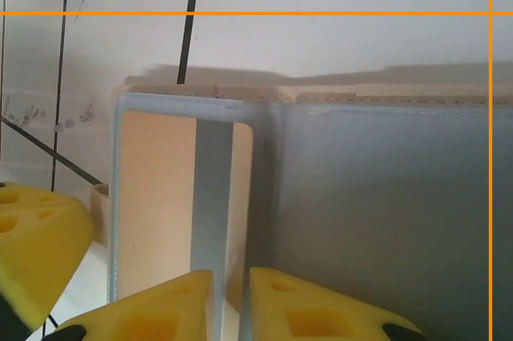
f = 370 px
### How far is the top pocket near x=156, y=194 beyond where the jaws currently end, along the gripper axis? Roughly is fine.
about 3 centimetres

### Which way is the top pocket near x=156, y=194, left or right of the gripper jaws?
left

